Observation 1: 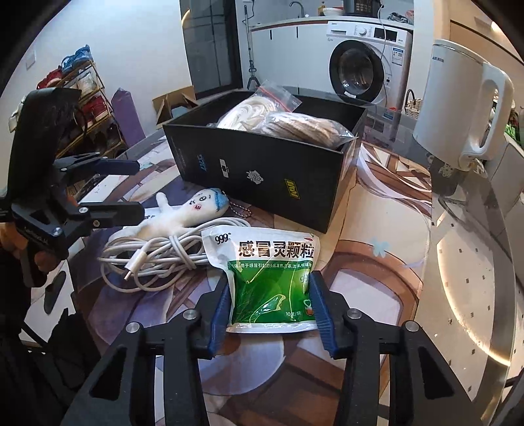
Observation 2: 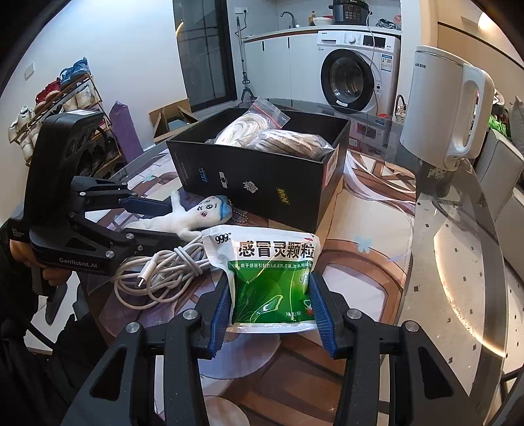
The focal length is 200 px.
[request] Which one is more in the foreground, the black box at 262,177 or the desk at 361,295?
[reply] The desk.
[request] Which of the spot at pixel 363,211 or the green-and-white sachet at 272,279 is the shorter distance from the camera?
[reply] The green-and-white sachet at 272,279.
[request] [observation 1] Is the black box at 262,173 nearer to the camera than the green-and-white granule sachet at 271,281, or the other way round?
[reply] The green-and-white granule sachet.
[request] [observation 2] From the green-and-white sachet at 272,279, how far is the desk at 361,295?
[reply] 7.7 centimetres.
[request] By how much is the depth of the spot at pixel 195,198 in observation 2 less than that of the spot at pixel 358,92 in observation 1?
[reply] 76.2 centimetres.
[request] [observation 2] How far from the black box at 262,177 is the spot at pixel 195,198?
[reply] 10.8 centimetres.
